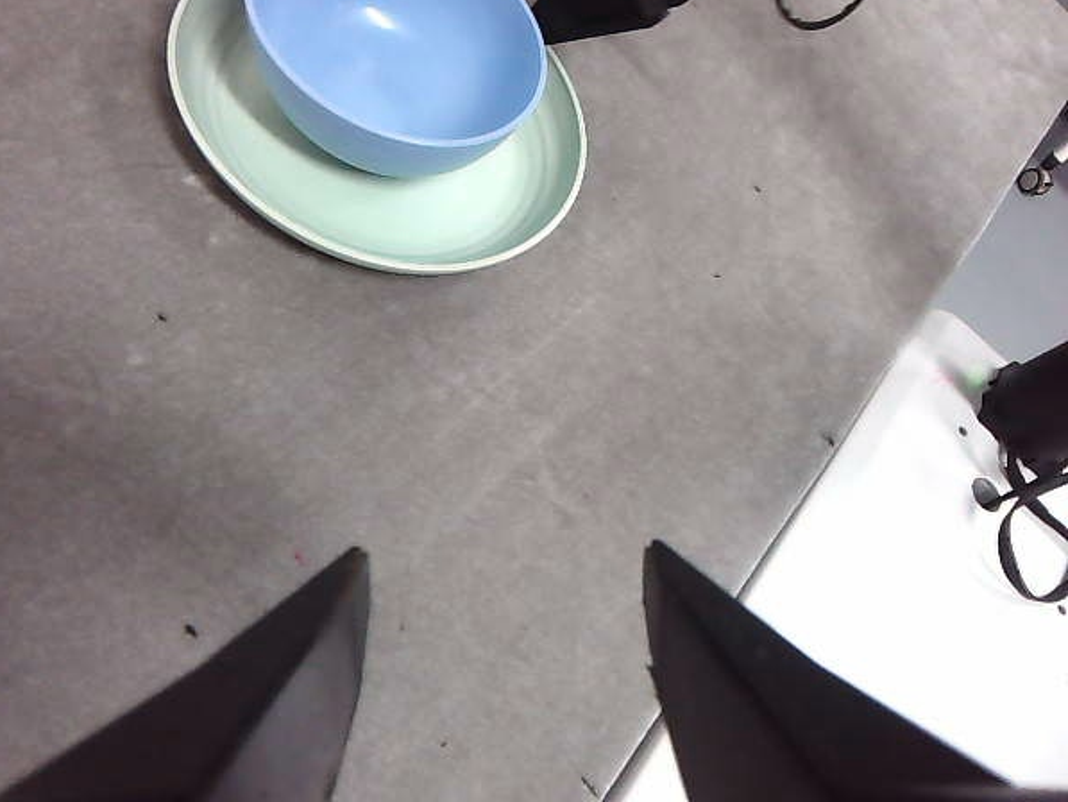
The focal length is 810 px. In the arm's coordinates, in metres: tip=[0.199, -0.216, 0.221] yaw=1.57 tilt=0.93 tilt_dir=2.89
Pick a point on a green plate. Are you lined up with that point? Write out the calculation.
Green plate: at (469, 219)
Where the gripper would land, going straight down: (334, 732)
Offset right in the image ≈ 0.040 m
Offset up in the image ≈ 0.233 m
Image right, in the arm's axes = (cos(yaw), sin(yaw)) = (cos(1.57), sin(1.57)) = (0.001, 1.000)
Image up, in the arm's axes = (-sin(yaw), cos(yaw)) = (-1.000, 0.001)
Move = offset right × image right + offset up × image up = 0.040 × (0.001, 1.000) + 0.233 × (-1.000, 0.001) = (-0.233, 0.040) m
Goal = tip + move = (0.199, -0.216) + (-0.233, 0.040) = (-0.034, -0.176) m
Length of the move = √((-0.233)² + 0.040²) = 0.236 m
Lined up (within 0.02 m)? 0.236 ≥ 0.02, so no
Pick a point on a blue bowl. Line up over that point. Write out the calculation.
Blue bowl: at (401, 58)
Where the gripper would land, going straight down: (334, 732)
Offset right in the image ≈ -0.003 m
Offset up in the image ≈ 0.321 m
Image right, in the arm's axes = (cos(yaw), sin(yaw)) = (cos(1.57), sin(1.57)) = (0.001, 1.000)
Image up, in the arm's axes = (-sin(yaw), cos(yaw)) = (-1.000, 0.001)
Move = offset right × image right + offset up × image up = -0.003 × (0.001, 1.000) + 0.321 × (-1.000, 0.001) = (-0.321, -0.003) m
Goal = tip + move = (0.199, -0.216) + (-0.321, -0.003) = (-0.122, -0.219) m
Length of the move = √((-0.321)² + (-0.003)²) = 0.321 m
Lined up before the move (within 0.02 m)? 0.321 ≥ 0.02, so no
